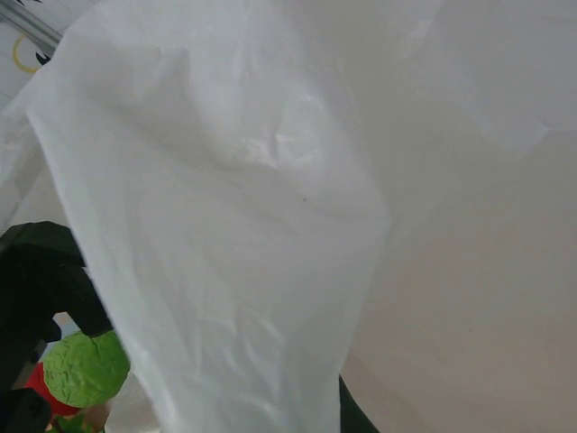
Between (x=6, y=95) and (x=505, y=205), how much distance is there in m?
0.888

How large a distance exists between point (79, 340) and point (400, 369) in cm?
26.4

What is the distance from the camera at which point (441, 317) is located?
22.2 centimetres

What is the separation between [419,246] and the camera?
0.773ft

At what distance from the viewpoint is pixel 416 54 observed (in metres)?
0.261

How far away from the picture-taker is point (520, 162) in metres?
0.229

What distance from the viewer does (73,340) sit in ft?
0.991

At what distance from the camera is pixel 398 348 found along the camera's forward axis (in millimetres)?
227

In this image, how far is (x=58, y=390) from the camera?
0.289 metres

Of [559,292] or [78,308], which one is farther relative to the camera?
[559,292]

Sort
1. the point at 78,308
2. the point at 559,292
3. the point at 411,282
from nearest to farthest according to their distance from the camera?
the point at 78,308, the point at 559,292, the point at 411,282

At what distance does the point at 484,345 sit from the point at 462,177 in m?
0.108

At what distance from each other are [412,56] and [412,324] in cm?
19.3

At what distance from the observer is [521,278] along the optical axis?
0.207 meters

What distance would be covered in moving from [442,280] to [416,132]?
0.105 m

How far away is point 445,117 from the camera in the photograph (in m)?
0.248

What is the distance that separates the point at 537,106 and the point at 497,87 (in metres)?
0.032

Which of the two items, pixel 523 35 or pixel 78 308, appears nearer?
pixel 78 308

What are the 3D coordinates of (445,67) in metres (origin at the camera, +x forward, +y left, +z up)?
(0.257, -0.113, 0.110)

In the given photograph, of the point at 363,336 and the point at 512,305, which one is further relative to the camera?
the point at 363,336

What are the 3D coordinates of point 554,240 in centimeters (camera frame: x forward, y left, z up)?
(20.5, -15.5, -1.4)

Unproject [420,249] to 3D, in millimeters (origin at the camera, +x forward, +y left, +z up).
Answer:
(235, -86, -22)

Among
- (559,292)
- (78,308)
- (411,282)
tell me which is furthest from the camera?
(411,282)
